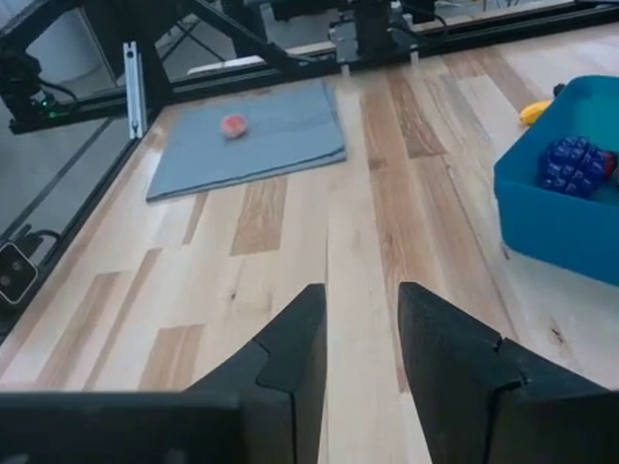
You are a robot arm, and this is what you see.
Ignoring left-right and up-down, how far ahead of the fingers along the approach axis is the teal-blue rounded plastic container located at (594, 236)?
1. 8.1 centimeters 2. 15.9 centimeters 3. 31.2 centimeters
2. 15.9 centimeters
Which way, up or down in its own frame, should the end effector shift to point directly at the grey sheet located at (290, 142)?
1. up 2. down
2. down
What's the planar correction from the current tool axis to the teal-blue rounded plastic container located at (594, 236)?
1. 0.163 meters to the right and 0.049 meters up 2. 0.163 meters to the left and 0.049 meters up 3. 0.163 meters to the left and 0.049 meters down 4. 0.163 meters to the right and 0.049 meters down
4. 0.163 meters to the right and 0.049 meters down
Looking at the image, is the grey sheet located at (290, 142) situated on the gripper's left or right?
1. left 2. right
1. left
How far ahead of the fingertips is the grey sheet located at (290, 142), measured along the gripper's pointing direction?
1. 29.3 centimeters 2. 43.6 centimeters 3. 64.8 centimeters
2. 43.6 centimeters
